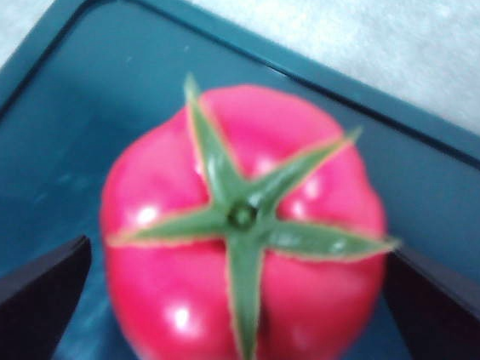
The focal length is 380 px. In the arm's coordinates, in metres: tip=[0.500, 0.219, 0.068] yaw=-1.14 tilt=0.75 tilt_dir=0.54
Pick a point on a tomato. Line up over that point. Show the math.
Tomato: at (242, 233)
Going straight down, the gripper lands at: (234, 246)
Offset right in the picture ≈ 0.005 m
Offset up in the picture ≈ -0.003 m
Picture right, in the arm's axes = (cos(yaw), sin(yaw)) = (cos(-1.14), sin(-1.14)) = (0.418, -0.909)
Picture up, in the arm's axes = (-sin(yaw), cos(yaw)) = (0.909, 0.418)
Move = offset right · picture right + offset up · picture up = 0.005 · (0.418, -0.909) + (-0.003) · (0.909, 0.418) = (-0.001, -0.006) m
Target = tip + move = (0.500, 0.219) + (-0.001, -0.006) = (0.499, 0.213) m
Length of the move = √((-0.001)² + (-0.006)²) = 0.006 m
Already lined up (within 0.02 m)? 0.006 < 0.02, so yes
